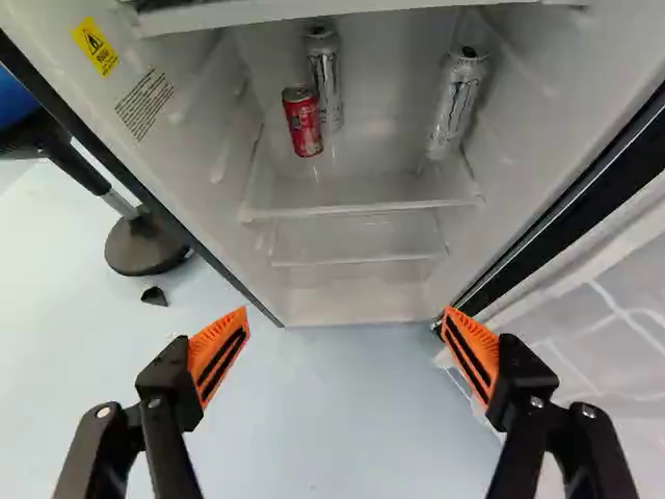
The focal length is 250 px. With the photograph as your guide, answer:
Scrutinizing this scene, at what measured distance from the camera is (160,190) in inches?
9.44

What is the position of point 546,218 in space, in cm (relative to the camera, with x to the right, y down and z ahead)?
(23.9, -4.9, 29.0)

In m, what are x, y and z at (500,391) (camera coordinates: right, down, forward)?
(0.072, 0.060, 0.113)

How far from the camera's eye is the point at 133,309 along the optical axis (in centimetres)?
75.3

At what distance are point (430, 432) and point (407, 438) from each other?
0.179ft

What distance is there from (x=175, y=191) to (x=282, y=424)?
57.3 centimetres

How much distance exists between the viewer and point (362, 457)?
1.809 feet

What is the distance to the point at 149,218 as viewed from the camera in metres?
0.802

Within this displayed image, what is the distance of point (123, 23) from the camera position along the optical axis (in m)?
0.191

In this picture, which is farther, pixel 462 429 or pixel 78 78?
pixel 462 429

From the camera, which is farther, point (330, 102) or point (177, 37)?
point (330, 102)

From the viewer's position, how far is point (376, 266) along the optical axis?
2.373 feet

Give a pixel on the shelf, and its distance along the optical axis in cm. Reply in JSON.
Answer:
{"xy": [358, 207], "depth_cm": 40.0}

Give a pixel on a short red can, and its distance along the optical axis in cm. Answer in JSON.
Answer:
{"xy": [303, 122], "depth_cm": 40.2}

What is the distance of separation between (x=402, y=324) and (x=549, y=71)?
59.4cm

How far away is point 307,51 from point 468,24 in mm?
257

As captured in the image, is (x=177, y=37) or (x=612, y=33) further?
(x=177, y=37)

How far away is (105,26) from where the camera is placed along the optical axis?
0.175m

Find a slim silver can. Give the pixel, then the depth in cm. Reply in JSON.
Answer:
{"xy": [328, 88], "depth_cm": 42.6}

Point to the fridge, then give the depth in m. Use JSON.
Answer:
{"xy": [178, 156], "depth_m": 0.264}

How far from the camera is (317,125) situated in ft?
1.369
